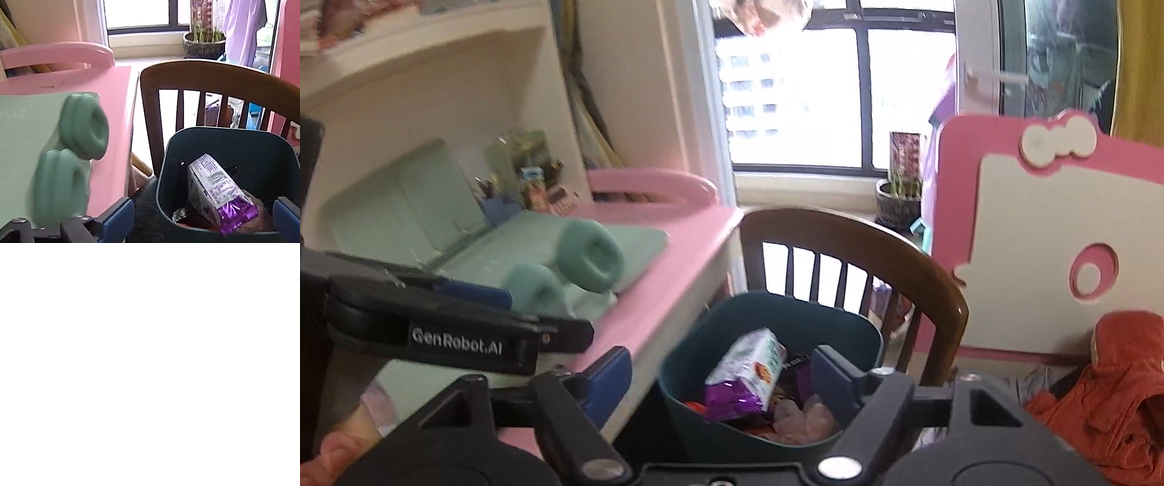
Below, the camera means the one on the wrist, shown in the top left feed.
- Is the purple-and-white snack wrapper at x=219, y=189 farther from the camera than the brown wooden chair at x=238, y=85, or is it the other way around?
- the brown wooden chair
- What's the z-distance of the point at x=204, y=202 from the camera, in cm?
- 37.8 cm
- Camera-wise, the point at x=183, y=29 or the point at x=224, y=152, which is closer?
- the point at x=224, y=152
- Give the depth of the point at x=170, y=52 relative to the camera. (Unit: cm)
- 237.8 cm
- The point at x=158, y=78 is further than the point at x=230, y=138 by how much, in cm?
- 15.8 cm
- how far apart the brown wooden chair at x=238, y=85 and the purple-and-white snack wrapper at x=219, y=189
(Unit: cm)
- 31.8 cm
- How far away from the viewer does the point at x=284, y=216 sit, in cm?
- 11.5 cm
